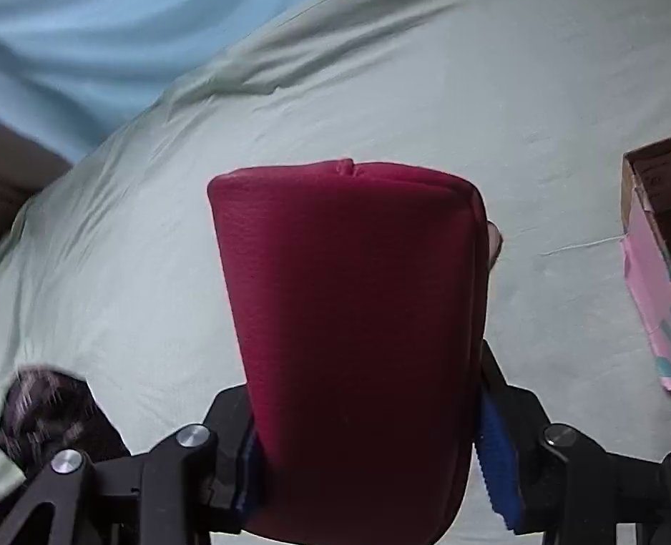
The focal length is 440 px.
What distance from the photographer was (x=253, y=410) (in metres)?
0.091

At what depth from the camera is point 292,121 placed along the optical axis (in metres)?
0.508

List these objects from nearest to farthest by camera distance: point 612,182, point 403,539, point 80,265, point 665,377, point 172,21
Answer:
point 403,539, point 665,377, point 612,182, point 80,265, point 172,21

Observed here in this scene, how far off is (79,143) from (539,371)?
43.82 inches

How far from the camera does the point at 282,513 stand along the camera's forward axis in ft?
0.305

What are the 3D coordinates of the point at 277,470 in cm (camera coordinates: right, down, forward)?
(-1.3, 4.4, 9.0)

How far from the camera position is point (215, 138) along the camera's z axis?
1.887 feet

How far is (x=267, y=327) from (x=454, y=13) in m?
0.493

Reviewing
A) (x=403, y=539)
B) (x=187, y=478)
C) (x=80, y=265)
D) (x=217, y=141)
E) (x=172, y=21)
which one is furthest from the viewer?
(x=172, y=21)

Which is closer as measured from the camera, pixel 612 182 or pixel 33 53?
pixel 612 182

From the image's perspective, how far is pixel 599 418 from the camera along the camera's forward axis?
25.7 cm

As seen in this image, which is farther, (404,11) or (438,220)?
(404,11)

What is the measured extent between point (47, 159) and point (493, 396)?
1.113 metres

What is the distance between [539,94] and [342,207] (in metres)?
0.368

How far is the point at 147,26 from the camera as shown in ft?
2.439

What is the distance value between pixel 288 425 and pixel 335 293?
3.0 centimetres

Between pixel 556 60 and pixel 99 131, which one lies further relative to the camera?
pixel 99 131

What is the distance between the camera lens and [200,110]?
24.22 inches

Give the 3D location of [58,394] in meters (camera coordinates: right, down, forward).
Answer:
(-0.138, 0.062, 0.181)

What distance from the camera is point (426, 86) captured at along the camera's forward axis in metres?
0.426

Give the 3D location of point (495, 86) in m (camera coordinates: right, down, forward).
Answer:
(0.155, -0.181, 0.383)

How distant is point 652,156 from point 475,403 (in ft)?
0.768

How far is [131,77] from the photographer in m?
0.836
